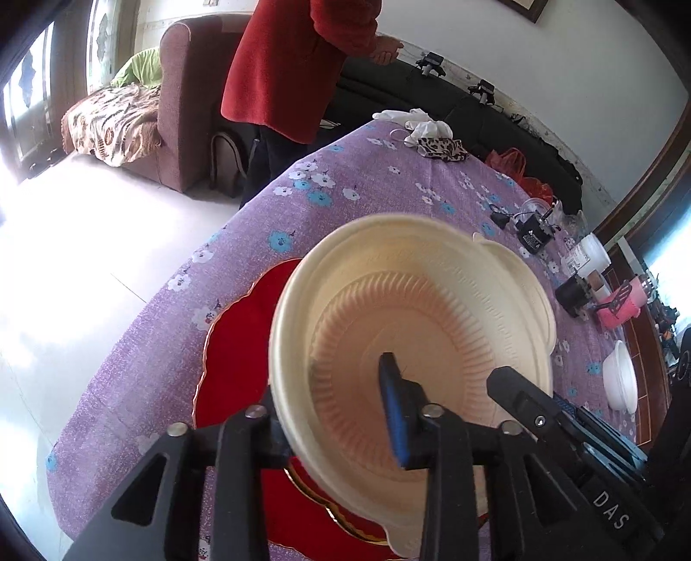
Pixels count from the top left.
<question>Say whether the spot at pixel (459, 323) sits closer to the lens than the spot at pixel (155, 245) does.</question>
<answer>Yes.</answer>
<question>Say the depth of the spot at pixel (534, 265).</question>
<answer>37.6 centimetres.</answer>
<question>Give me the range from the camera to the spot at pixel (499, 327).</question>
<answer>13.7 centimetres.</answer>
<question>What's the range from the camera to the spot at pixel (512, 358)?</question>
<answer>12.9 centimetres.</answer>
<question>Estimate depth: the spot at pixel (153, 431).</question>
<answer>11.4 centimetres.</answer>
